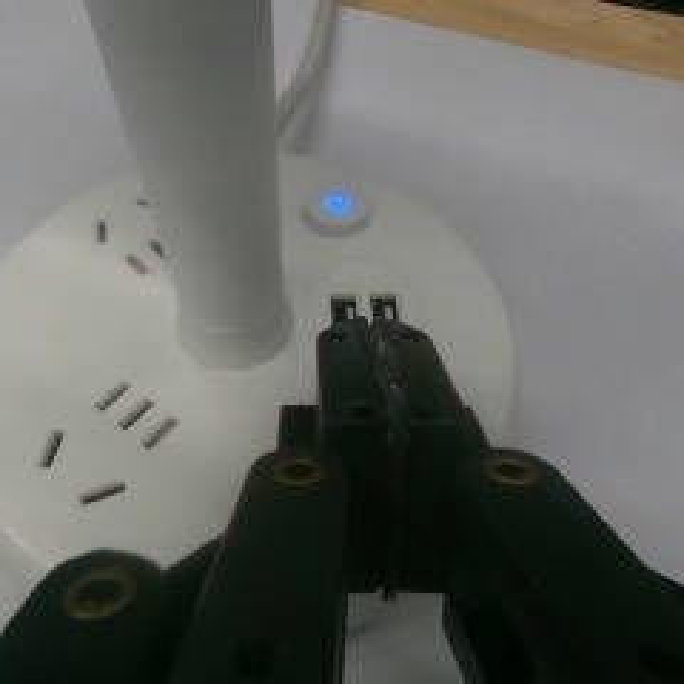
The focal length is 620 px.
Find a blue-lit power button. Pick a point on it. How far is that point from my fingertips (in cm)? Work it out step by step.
Where the fingertips would meet: pixel (355, 377), depth: about 11.2 cm
Blue-lit power button: pixel (340, 206), depth: about 14.6 cm
Ahead = object depth - fingertip depth = 14.6 - 11.2 = 3.4 cm
Right of the fingertips: about -0.1 cm
Down from the fingertips: about -3.8 cm
Straight-line distance = sqrt(ahead^2 + right^2 + down^2) = sqrt(3.4^2 + (-0.1)^2 + (-3.8)^2) = 5.1 cm
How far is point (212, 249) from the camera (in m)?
0.083
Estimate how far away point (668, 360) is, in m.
0.160
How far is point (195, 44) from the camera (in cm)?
7.3
